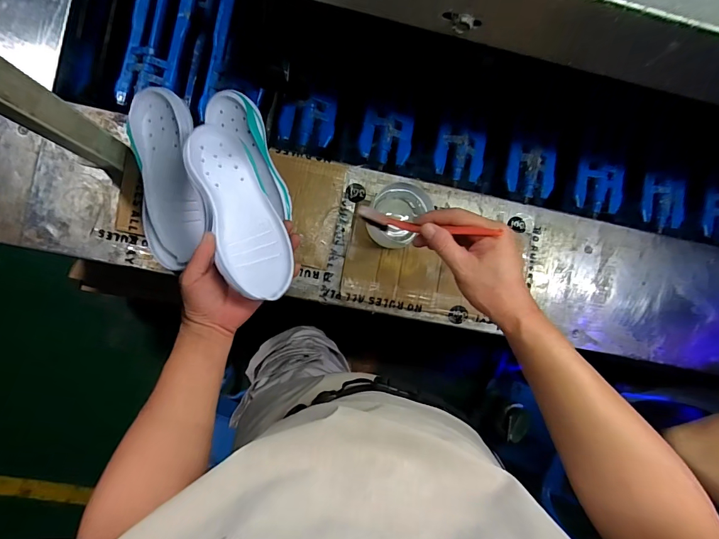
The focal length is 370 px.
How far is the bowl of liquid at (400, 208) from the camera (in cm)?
58.7
